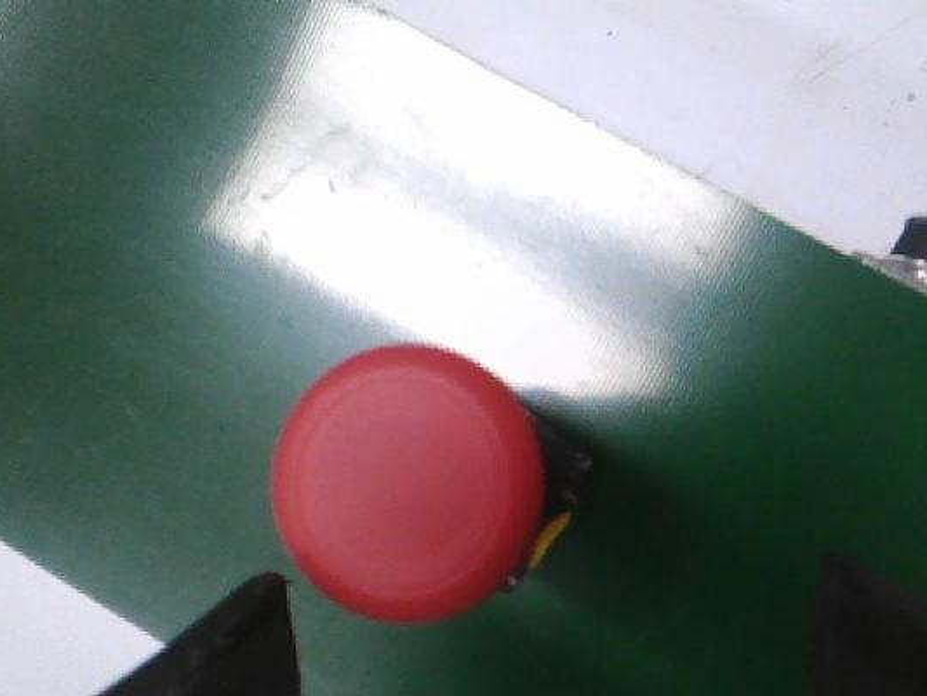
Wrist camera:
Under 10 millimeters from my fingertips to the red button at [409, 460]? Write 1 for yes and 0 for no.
0
